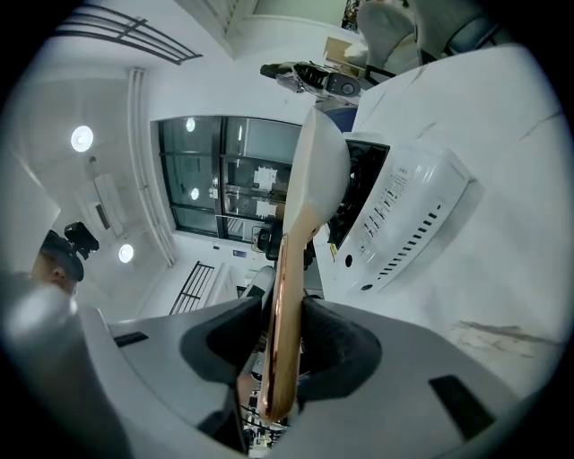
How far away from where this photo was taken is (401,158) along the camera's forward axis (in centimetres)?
13.1

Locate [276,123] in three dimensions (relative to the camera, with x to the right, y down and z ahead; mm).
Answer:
(-151, -2270, 2383)

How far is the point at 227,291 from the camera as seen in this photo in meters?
4.442

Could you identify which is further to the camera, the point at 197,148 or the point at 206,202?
the point at 206,202

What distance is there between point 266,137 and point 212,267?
4.493 m

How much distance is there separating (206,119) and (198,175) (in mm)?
1398

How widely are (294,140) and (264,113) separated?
0.841 meters

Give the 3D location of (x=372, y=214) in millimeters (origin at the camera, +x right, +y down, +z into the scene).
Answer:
(135, -26, 184)

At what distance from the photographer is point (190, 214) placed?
12.611 feet

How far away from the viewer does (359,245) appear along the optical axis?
0.681 ft

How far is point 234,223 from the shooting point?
4005 mm

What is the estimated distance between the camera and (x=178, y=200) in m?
3.521

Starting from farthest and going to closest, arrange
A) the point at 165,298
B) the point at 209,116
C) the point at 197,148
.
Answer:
the point at 165,298, the point at 197,148, the point at 209,116

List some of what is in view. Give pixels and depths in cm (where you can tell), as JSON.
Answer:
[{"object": "handle", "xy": [285, 333]}, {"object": "stove", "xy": [399, 220], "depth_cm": 14.0}, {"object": "pan", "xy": [320, 175]}]

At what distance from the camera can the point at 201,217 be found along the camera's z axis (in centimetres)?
390.0

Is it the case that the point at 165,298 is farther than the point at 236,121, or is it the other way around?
the point at 165,298

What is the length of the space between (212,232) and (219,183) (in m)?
1.874

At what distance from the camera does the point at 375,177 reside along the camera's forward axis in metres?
0.187
